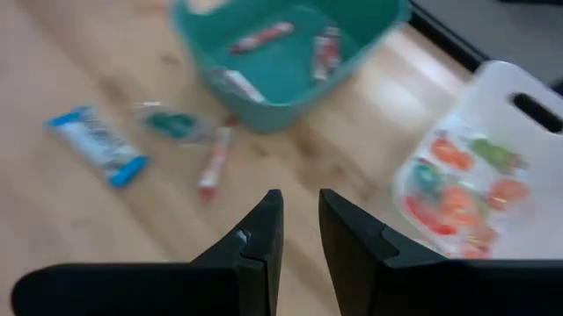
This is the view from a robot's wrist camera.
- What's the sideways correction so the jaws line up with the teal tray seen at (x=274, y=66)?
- Around 1.7 cm to the left.
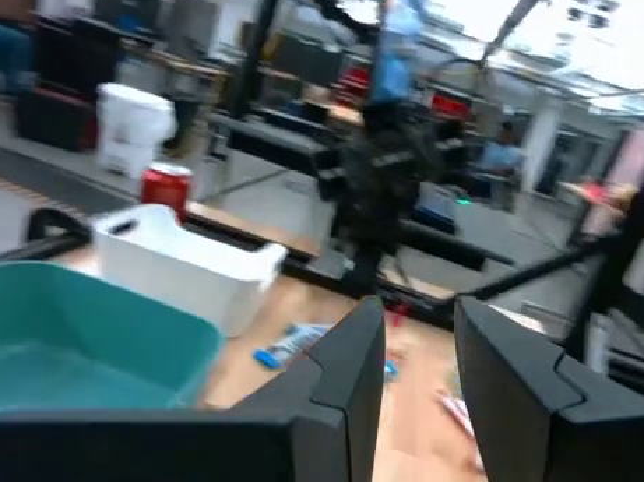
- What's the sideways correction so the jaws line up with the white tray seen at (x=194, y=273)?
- Around 20.8 cm to the left.
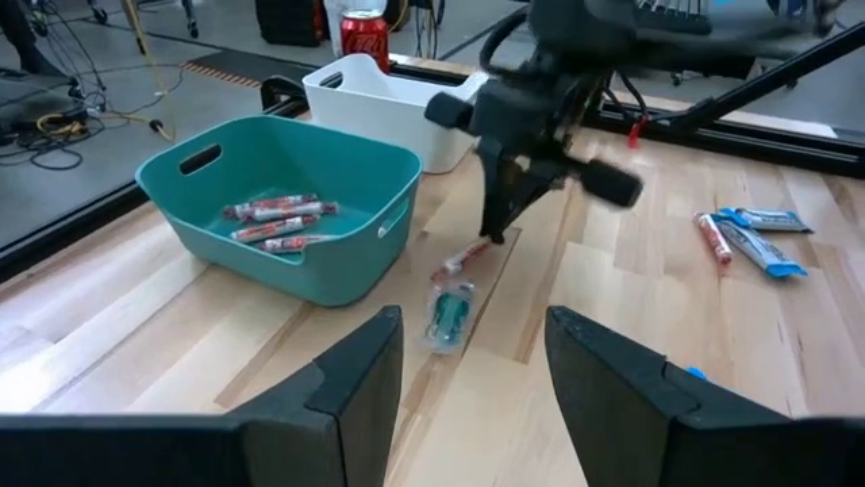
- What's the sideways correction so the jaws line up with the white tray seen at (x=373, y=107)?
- Around 7.9 cm to the left.
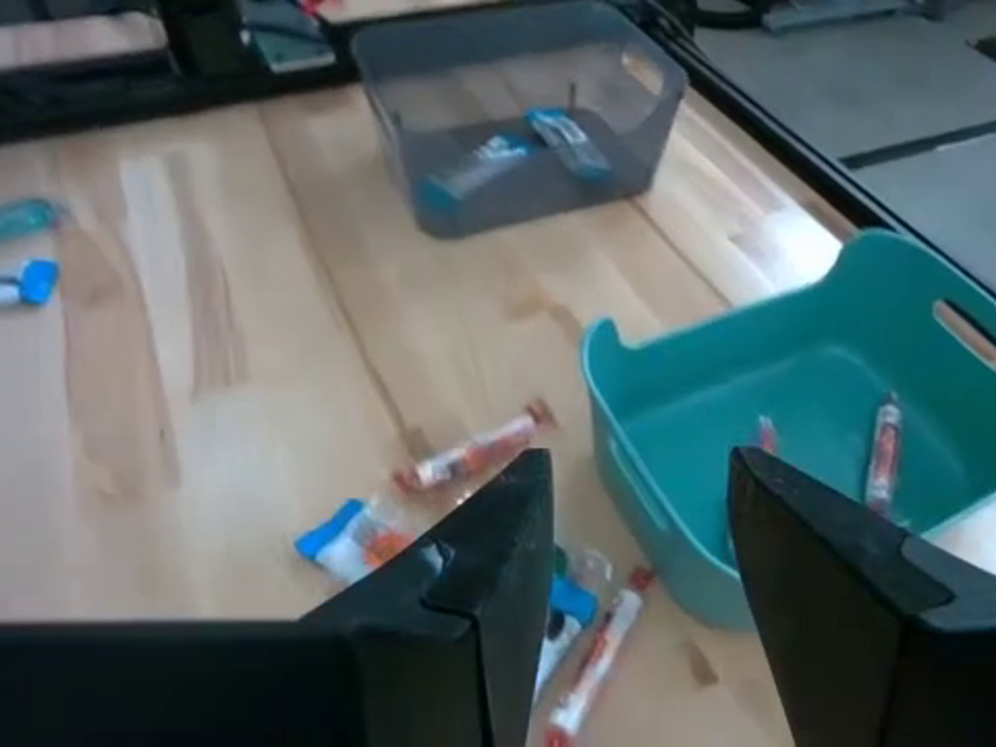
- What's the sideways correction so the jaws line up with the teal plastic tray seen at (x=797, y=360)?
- Around 10.4 cm to the right.
